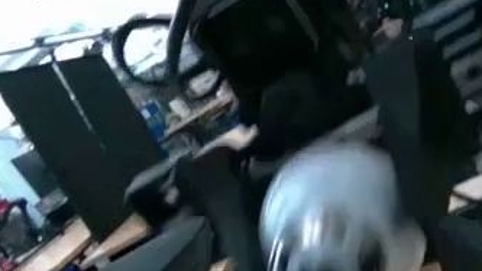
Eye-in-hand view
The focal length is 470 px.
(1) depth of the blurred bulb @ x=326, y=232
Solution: Around 0.114m
